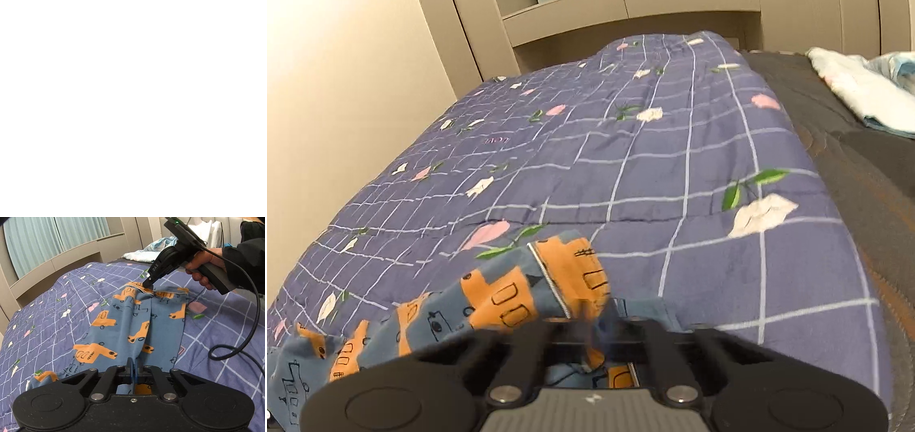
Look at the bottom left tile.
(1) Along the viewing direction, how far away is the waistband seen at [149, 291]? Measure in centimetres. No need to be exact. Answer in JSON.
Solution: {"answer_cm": 30}
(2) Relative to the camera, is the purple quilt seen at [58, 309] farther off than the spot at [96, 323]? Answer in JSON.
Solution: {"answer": true}
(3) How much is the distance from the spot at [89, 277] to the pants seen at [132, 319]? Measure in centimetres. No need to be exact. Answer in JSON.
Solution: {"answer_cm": 57}
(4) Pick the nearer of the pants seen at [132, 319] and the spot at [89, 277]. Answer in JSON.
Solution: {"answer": "pants seen at [132, 319]"}
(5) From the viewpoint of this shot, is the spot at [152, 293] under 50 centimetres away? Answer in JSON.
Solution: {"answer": true}
